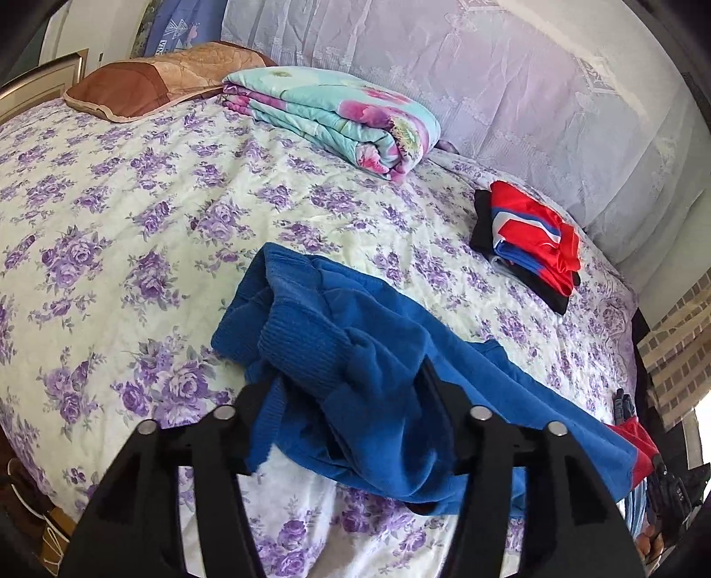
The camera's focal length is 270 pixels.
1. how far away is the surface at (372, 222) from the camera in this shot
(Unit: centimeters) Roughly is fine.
33 centimeters.
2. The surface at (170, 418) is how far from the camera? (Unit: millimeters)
115 millimeters.
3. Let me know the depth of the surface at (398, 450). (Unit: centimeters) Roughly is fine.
9 centimeters.
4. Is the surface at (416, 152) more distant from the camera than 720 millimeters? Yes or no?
No.
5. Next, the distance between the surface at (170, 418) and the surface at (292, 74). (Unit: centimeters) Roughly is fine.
65 centimeters.
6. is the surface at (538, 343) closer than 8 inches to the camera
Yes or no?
No.
